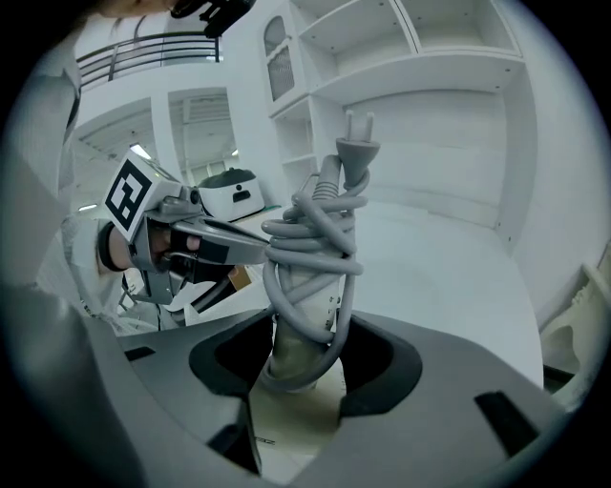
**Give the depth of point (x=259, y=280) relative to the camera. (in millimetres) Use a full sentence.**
The camera sees point (x=259, y=280) at a depth of 357 mm.

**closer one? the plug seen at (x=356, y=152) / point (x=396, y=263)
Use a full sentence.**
From the camera's viewpoint, the closer of the plug seen at (x=356, y=152) and point (x=396, y=263) is the plug seen at (x=356, y=152).

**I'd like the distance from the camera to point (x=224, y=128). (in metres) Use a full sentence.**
The range from the camera to point (x=224, y=128) is 2.698 m.

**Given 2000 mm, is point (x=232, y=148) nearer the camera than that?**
no

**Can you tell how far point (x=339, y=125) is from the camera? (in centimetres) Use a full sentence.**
Looking through the camera, point (x=339, y=125) is about 55.1 cm away.

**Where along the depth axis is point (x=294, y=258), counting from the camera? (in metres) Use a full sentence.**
The camera is separated from point (x=294, y=258) by 0.076 m.

